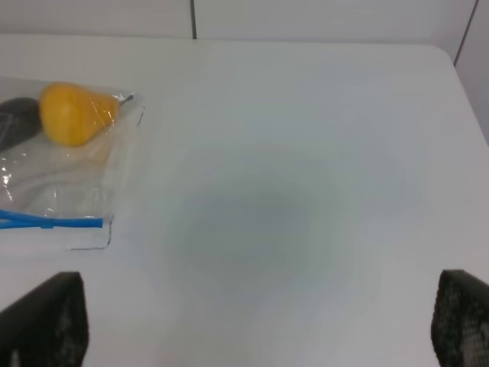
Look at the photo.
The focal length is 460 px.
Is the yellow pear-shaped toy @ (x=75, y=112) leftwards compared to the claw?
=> yes
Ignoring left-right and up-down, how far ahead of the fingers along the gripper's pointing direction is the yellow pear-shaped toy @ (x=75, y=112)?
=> 0.392 metres
